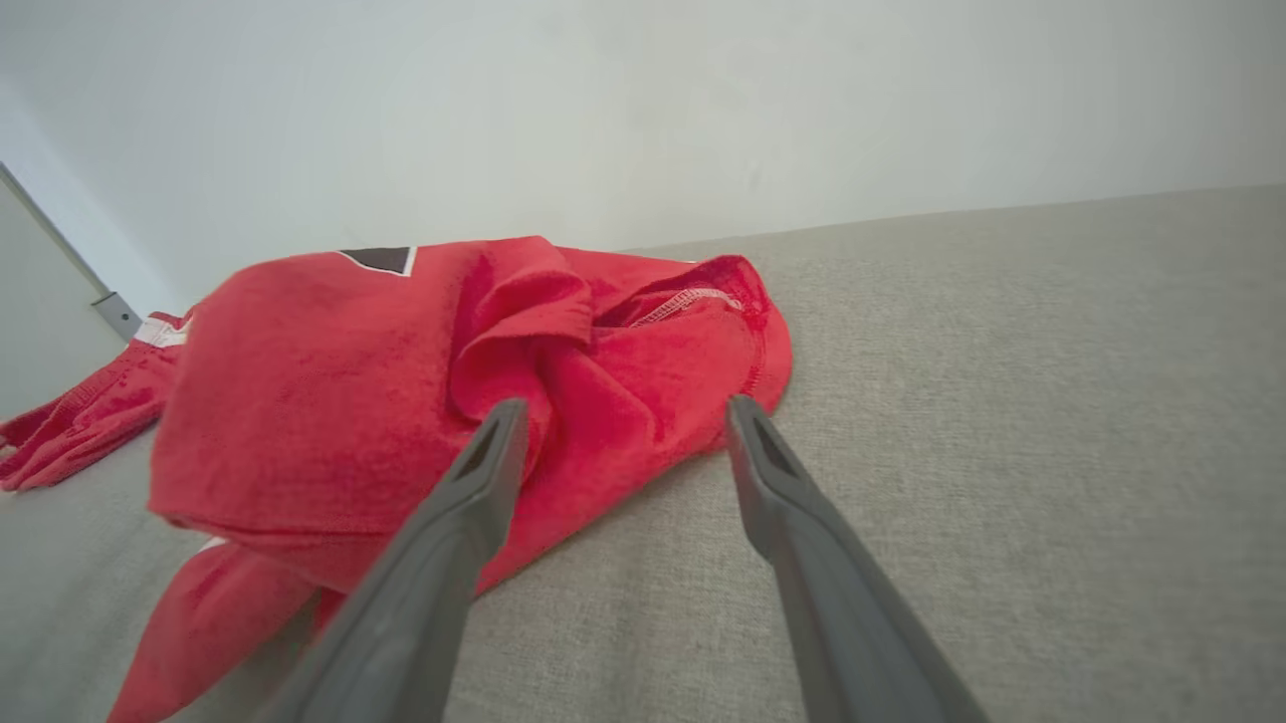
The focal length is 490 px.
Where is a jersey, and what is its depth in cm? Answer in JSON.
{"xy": [422, 402], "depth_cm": 15.2}
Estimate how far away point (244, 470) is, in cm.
12.3
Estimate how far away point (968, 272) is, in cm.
25.4
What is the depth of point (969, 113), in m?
0.426
